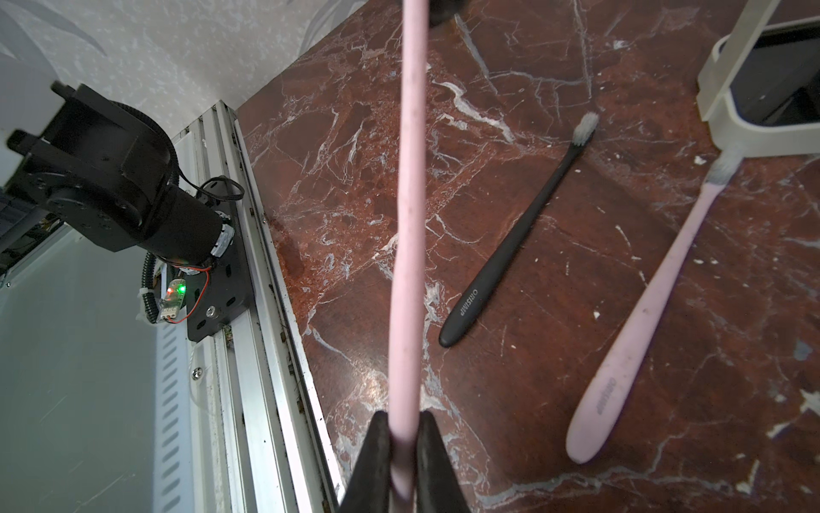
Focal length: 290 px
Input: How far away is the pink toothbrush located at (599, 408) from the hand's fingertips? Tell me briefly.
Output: Something like 10.9 cm.
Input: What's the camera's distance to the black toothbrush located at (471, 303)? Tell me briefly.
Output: Maybe 18.6 cm.
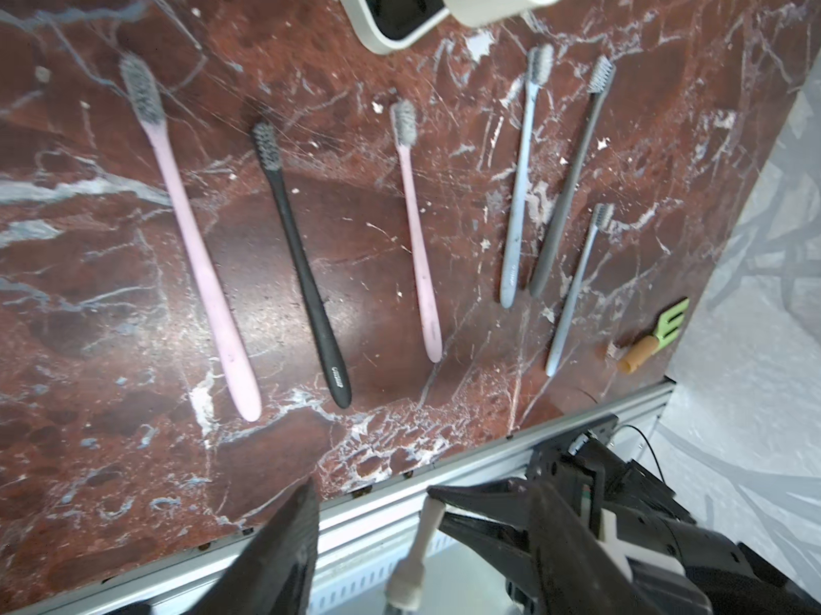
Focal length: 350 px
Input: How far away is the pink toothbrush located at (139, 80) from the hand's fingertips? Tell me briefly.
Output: Something like 18.8 cm.
